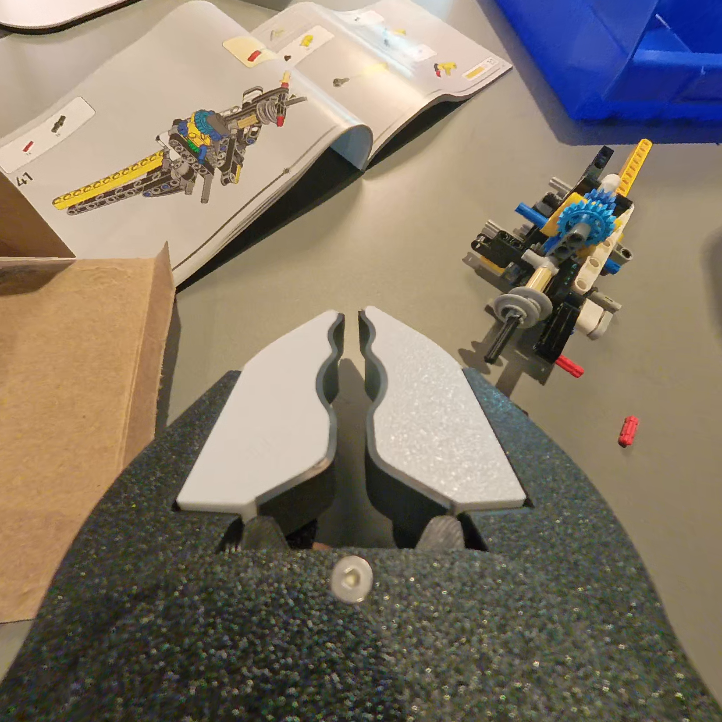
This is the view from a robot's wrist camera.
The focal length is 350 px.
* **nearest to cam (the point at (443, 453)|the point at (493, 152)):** the point at (443, 453)
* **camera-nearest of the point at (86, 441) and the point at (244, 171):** the point at (86, 441)
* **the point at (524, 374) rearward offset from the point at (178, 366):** 2.6 centimeters
